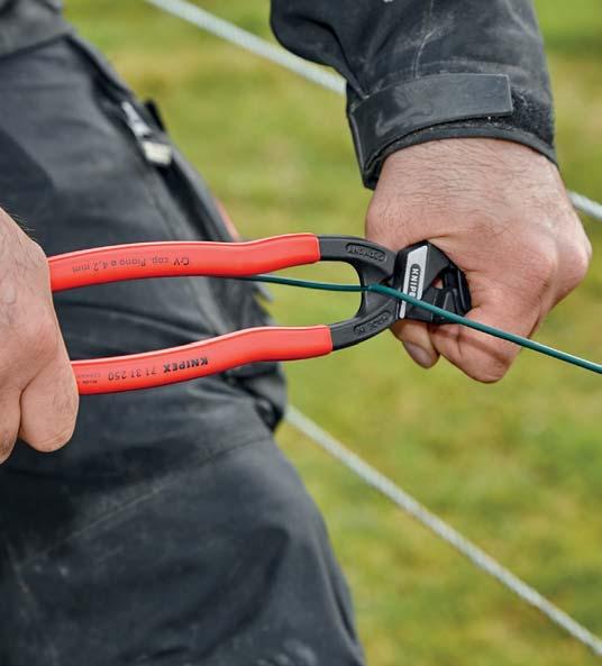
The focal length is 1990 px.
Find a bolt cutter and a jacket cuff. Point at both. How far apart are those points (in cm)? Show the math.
Bolt cutter: at (254, 261), depth ≈ 100.7 cm
Jacket cuff: at (444, 116), depth ≈ 104.4 cm
Offset across the image ≈ 12.5 cm
Depth offset = 104.4 - 100.7 = 3.7 cm
Total distance = sqrt(offset across the image^2 + depth offset^2) = sqrt(12.5^2 + 3.7^2) = 13.0 cm
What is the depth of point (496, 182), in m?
1.036
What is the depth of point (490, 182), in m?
1.036
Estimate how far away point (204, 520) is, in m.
1.119
